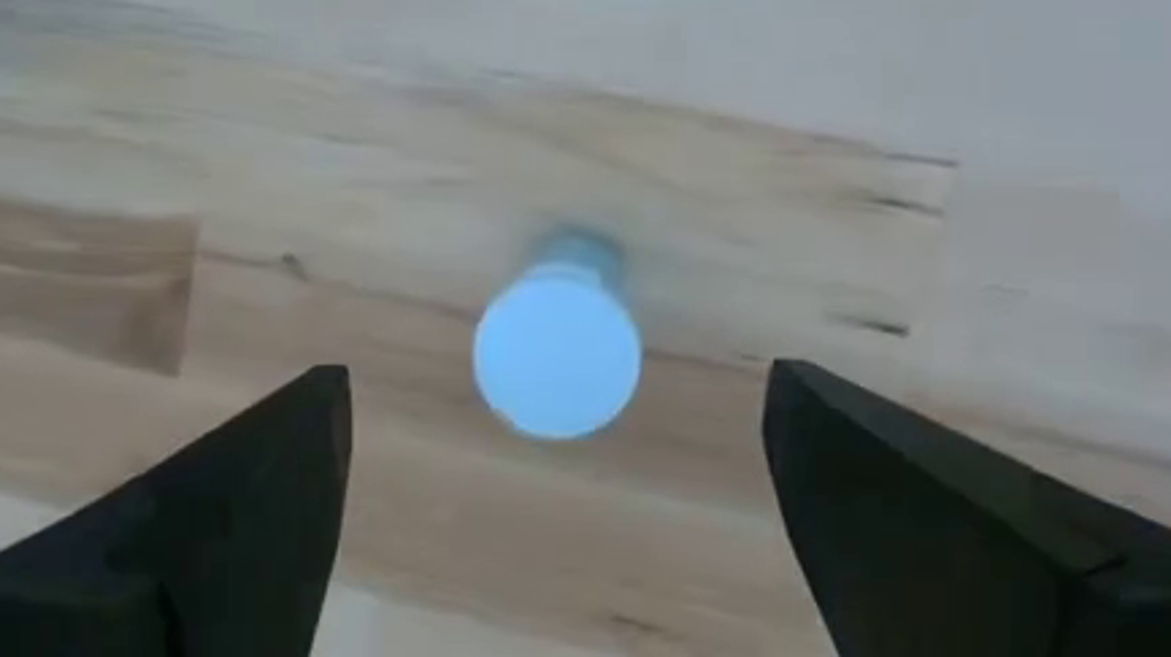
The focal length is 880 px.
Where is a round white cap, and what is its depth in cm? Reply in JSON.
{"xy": [558, 355], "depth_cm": 13.4}
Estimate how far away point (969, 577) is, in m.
0.07
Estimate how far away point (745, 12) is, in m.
0.18
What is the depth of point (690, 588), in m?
0.20
